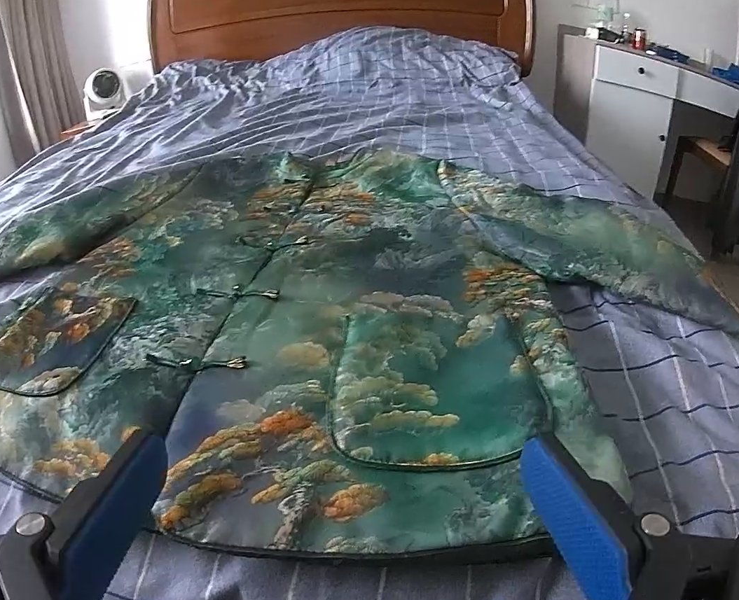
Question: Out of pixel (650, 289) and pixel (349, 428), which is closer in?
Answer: pixel (349, 428)

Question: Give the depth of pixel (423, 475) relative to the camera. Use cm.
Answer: 22.2

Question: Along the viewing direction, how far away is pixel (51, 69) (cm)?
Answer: 170.4

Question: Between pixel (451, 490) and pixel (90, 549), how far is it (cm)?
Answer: 18.7

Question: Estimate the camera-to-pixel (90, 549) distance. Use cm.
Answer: 6.0

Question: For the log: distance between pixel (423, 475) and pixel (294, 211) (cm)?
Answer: 40.3

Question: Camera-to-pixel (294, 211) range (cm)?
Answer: 54.1

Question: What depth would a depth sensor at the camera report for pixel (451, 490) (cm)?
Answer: 21.1

